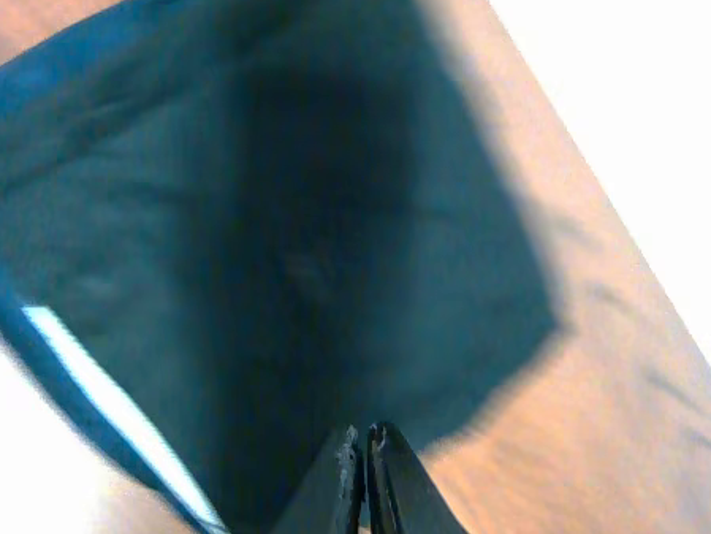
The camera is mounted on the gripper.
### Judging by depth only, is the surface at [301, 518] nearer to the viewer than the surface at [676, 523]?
Yes.

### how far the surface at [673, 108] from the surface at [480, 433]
30.8 centimetres.

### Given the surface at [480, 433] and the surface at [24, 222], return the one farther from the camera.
The surface at [480, 433].

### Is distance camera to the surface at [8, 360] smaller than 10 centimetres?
No.

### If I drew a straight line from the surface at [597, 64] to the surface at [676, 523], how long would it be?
45.9 centimetres.

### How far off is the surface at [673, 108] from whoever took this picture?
41.5 centimetres.

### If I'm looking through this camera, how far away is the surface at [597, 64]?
43.4 centimetres.

